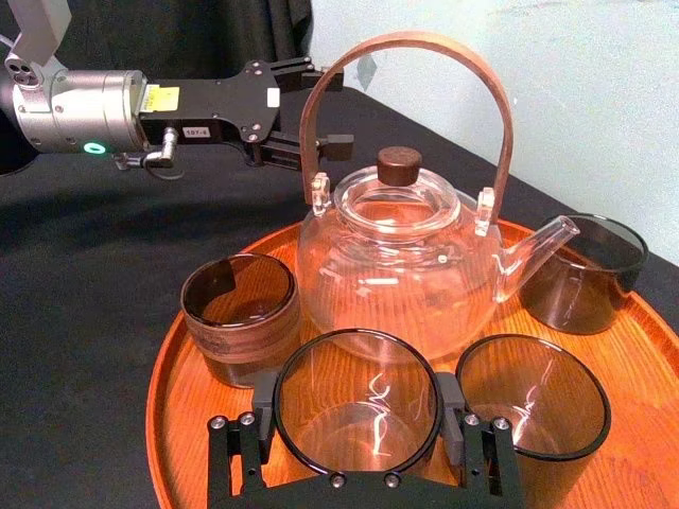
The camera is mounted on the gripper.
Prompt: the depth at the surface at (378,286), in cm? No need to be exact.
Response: 25 centimetres

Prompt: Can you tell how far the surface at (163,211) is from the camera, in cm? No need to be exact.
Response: 46 centimetres

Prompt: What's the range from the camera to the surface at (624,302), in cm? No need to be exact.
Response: 27 centimetres

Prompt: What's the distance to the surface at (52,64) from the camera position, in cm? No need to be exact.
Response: 28 centimetres

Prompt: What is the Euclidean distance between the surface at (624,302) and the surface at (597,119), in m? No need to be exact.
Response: 0.20 metres

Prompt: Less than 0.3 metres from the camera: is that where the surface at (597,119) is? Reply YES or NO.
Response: NO

